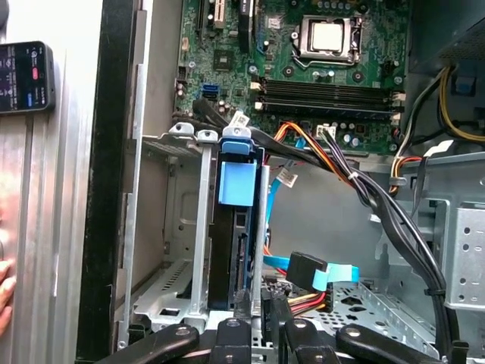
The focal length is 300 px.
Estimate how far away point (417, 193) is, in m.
0.256
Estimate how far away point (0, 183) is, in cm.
34.6
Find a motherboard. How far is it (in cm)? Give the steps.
Position in the image: (314, 64)
Opposite edges: (178, 67), (404, 78)
Apparent size = √((404 - 178)² + (78 - 67)²) = 226 px
Real size ≈ 24.1 cm
Depth = focal length · real size / apparent size = 300 · 24.1 / 226 = 32.0 cm
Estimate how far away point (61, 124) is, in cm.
34.3
